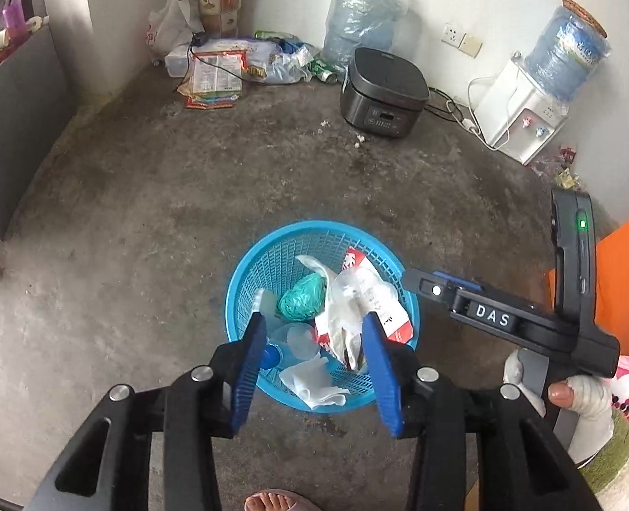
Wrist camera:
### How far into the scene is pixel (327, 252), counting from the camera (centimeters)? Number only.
42.9

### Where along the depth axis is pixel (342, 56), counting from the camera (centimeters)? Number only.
82.2

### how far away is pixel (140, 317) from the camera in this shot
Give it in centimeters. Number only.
47.5

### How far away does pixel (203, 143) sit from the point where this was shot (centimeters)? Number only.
67.4

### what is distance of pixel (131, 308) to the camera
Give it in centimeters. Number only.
47.8

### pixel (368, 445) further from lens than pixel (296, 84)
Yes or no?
no

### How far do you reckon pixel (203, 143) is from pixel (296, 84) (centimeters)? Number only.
42.1

